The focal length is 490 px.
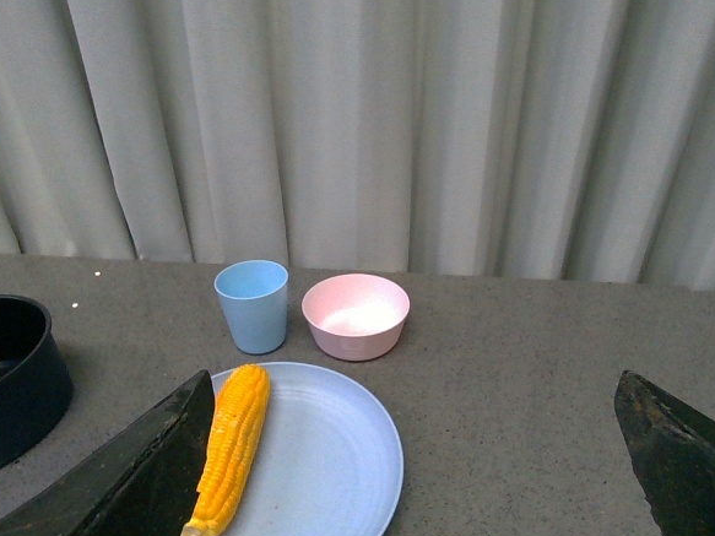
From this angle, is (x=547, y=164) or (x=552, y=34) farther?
(x=547, y=164)

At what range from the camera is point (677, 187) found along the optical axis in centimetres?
62.7

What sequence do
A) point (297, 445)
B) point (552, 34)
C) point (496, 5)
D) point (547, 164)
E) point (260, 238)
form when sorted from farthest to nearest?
1. point (260, 238)
2. point (547, 164)
3. point (552, 34)
4. point (496, 5)
5. point (297, 445)

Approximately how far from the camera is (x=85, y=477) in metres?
0.07

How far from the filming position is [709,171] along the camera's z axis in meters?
0.60

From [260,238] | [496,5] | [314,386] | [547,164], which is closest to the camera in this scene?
[314,386]

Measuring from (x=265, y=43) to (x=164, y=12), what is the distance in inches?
4.70

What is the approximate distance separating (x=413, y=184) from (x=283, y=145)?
178 mm

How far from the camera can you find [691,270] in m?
0.65

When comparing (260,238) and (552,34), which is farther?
(260,238)

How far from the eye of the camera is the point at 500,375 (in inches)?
19.79

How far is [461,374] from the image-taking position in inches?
19.91

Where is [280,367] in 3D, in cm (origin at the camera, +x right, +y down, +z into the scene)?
(-7.5, 9.7, 47.8)

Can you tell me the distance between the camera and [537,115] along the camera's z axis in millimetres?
601

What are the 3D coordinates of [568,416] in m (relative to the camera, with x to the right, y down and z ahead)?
(0.199, 0.140, 0.453)

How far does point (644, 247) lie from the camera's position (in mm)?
652

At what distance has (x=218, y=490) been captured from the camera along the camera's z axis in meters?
0.34

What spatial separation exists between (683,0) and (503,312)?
38.4cm

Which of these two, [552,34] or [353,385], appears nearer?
[353,385]

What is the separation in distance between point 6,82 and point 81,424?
1.420 feet

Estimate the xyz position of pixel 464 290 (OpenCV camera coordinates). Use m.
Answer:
(0.143, 0.030, 0.651)

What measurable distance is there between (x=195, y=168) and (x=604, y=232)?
1.828ft

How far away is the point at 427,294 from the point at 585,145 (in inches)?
10.48
